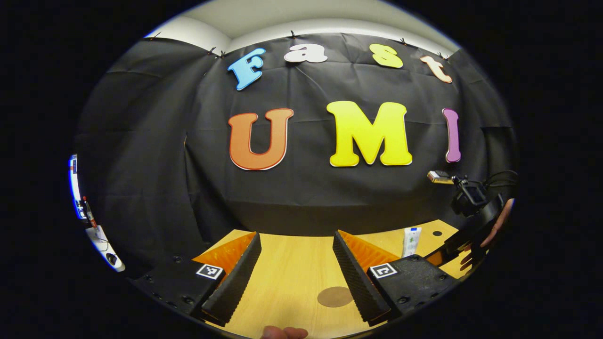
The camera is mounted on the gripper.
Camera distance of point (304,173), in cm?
About 56.3 centimetres
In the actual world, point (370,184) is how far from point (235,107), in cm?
About 71.0 centimetres
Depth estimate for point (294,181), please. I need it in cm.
About 56.6 centimetres
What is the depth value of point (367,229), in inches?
About 21.3 inches
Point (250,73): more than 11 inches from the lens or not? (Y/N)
Y
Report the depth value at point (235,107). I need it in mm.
About 609 millimetres
